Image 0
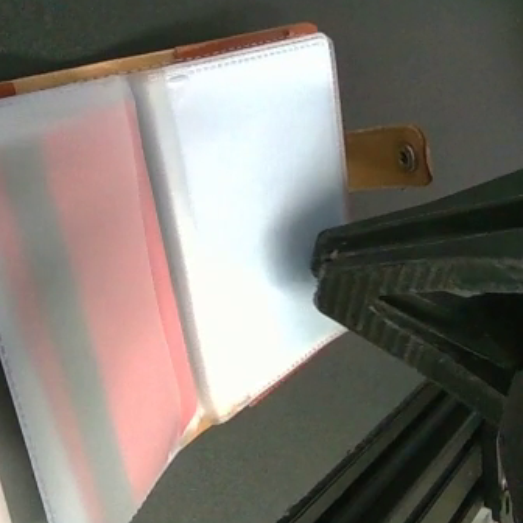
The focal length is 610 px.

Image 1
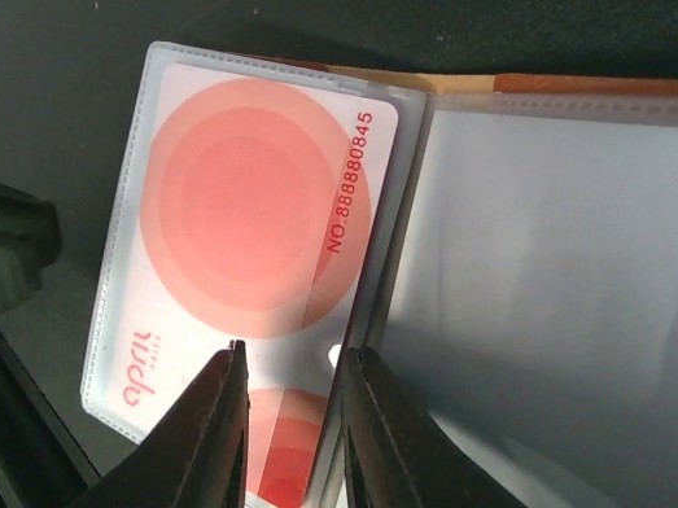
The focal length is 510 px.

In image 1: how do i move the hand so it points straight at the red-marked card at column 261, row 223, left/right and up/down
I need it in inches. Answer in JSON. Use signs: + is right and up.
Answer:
{"right_in": -0.3, "up_in": 0.8}
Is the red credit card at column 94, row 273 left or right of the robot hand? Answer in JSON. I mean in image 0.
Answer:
{"answer": "left"}
